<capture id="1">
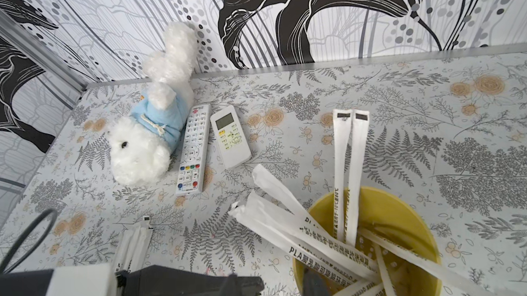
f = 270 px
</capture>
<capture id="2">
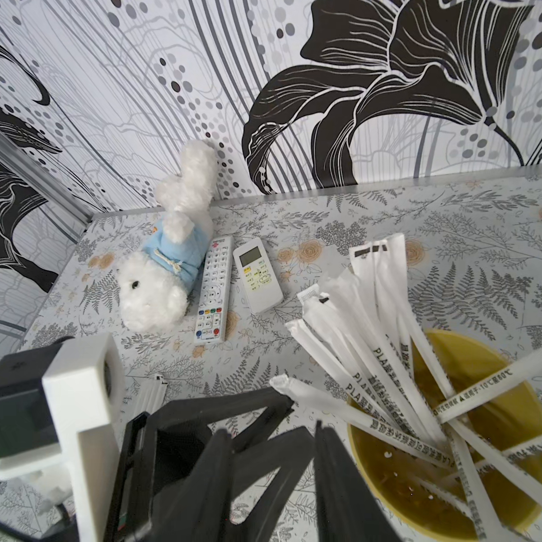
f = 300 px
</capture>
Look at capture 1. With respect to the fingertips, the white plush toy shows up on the left side of the frame.
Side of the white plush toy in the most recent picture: left.
